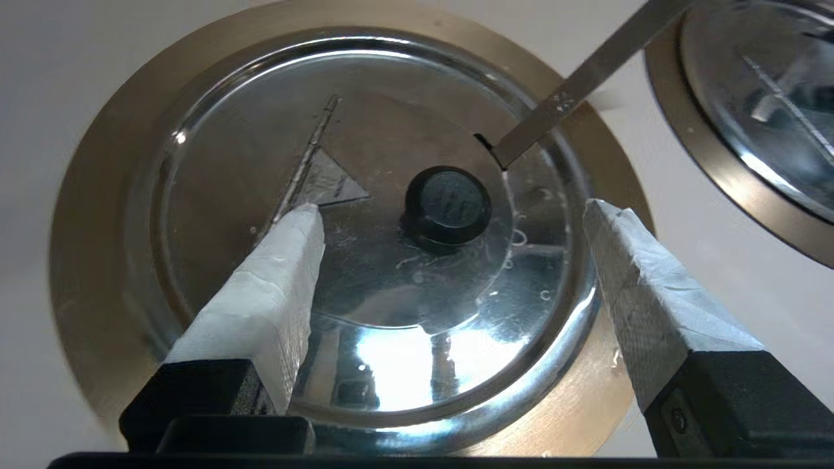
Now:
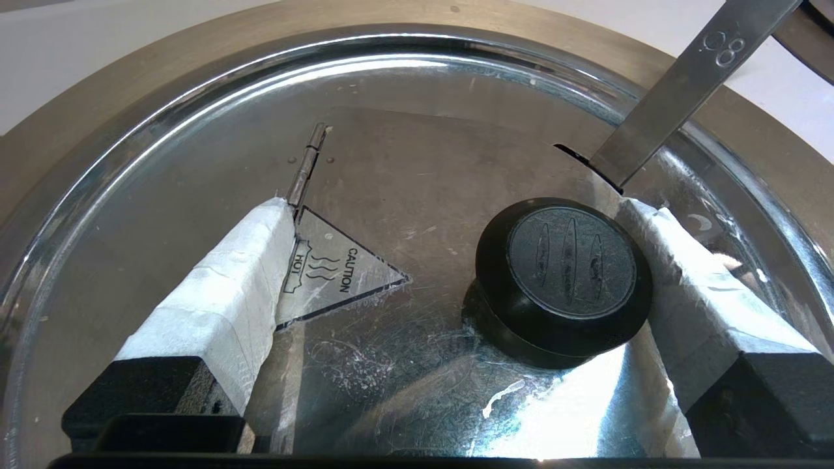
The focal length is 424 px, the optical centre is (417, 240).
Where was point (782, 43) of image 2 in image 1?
[647, 91]
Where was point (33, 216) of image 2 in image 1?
[143, 141]
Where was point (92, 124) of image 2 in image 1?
[173, 85]
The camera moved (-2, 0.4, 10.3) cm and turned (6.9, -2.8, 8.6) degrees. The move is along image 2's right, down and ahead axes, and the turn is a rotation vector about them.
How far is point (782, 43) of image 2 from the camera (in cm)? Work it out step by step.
Match in image 1: (647, 91)
Lens distortion: small
Without the rotation = (647, 91) rotated by (-6.9, 2.8, -8.6) degrees = (644, 110)
Disparity in x = 644 − 782 = -138 px
Pixels from centre = 644 − 417 = 227 px
Depth = (focal length × move right − pixels from centre × move ahead) ÷ disparity = (424 × (-2) − 227 × 10.3) ÷ (-138) = (-848 − 2338.1) ÷ (-138) = -3186.1 ÷ (-138) = 23.1 cm
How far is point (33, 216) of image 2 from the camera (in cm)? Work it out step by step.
Match in image 1: (143, 141)
Lens distortion: small
Without the rotation = (143, 141) rotated by (-6.9, 2.8, -8.6) degrees = (168, 234)
Disparity in x = 168 − 33 = 135 px
Pixels from centre = 168 − 417 = -249 px
Depth = (focal length × move right − pixels from centre × move ahead) ÷ disparity = (424 × (-2) − (-249) × 10.3) ÷ 135 = (-848 − (-2564.7)) ÷ 135 = 1716.7 ÷ 135 = 12.7 cm
